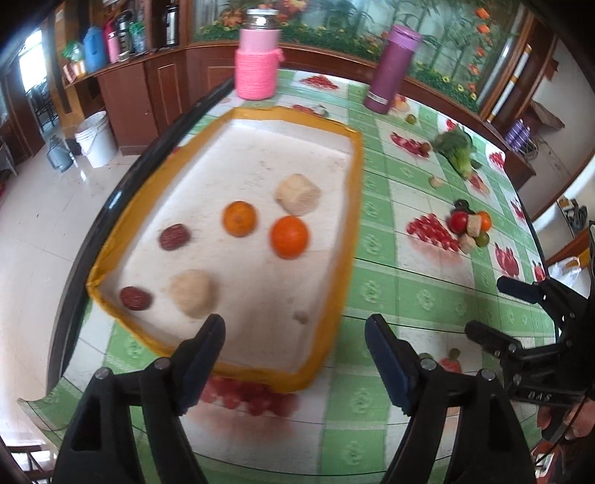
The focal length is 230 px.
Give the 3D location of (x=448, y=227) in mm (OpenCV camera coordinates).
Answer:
(214, -40, 264)

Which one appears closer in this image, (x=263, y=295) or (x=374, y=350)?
(x=374, y=350)

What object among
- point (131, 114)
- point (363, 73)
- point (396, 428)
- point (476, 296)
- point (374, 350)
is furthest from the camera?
point (131, 114)

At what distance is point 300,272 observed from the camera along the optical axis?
0.649 feet

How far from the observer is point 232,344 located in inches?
6.31

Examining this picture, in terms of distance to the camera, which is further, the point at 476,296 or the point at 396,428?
the point at 476,296

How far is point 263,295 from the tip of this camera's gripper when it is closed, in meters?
0.059

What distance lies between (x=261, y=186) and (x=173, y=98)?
4.361ft

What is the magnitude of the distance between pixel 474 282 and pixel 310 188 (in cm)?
24.3

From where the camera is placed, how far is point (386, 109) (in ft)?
1.280

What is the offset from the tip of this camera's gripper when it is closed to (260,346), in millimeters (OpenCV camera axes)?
(-25, 34, 32)

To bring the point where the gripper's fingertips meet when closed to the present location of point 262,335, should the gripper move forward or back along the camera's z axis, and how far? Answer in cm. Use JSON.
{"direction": "forward", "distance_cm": 3.7}

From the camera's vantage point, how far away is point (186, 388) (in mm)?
65

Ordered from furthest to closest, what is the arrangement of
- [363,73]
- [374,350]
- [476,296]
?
1. [363,73]
2. [476,296]
3. [374,350]

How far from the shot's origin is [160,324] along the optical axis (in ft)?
0.513

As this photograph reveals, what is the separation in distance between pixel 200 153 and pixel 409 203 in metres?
0.273

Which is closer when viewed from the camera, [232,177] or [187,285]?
[187,285]

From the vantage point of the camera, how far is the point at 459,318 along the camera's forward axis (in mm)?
203

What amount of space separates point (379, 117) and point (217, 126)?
33.7 centimetres

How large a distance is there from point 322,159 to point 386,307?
0.197 m

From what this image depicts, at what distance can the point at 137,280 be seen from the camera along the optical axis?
0.169 meters

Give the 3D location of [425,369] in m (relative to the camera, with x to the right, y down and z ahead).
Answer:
(0.049, 0.043, 0.068)

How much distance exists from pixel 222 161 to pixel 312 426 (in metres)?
0.287

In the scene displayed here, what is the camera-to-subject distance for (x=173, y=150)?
0.822ft

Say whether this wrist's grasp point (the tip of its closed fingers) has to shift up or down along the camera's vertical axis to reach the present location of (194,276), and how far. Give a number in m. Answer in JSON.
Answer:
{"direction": "up", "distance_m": 0.020}

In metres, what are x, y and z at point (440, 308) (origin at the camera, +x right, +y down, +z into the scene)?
(0.157, 0.056, 0.205)

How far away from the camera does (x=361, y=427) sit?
142 mm
